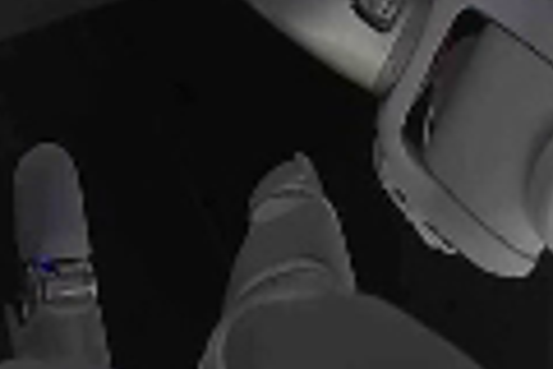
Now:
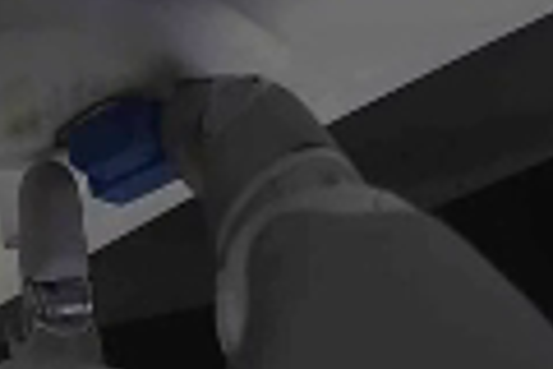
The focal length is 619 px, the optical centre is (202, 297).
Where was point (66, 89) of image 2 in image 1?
out of view
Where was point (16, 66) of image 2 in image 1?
out of view
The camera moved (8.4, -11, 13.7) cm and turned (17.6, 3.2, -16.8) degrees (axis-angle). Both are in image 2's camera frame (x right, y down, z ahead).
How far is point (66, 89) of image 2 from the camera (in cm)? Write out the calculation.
Same point in image 1: out of view, so can't triangulate
Estimated depth ≈ 12.0 cm
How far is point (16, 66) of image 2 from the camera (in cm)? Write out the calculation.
Same point in image 1: out of view, so can't triangulate
Estimated depth ≈ 10.4 cm
